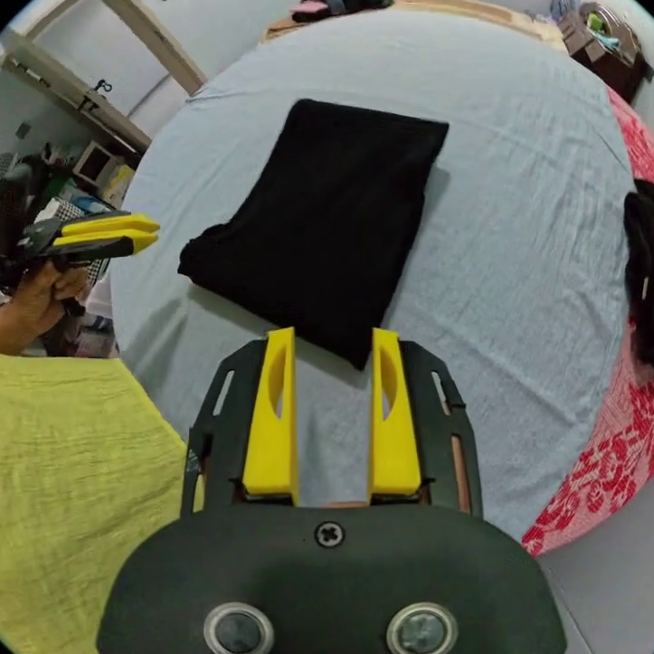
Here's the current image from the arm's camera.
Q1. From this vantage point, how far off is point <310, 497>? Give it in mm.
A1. 256

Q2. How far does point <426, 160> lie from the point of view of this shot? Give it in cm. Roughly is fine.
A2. 28

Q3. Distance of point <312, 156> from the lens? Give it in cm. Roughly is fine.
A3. 33

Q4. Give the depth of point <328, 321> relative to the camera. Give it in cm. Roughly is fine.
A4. 28

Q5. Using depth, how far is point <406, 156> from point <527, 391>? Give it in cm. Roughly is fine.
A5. 33

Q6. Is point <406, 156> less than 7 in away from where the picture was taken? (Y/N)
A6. N.

